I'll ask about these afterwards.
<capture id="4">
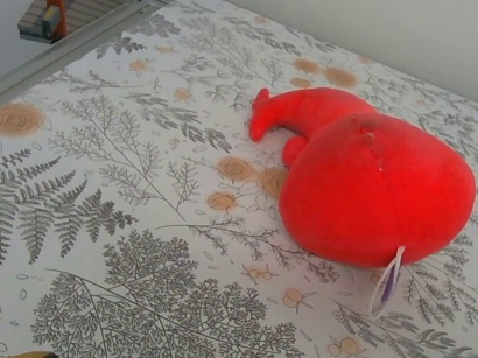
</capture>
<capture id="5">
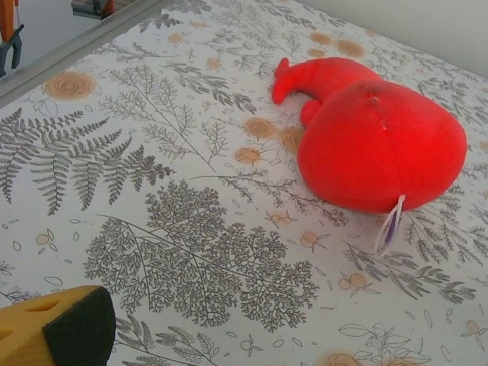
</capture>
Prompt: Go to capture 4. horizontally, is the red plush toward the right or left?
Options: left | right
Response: right

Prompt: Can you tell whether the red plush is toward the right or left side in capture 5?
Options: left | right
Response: right

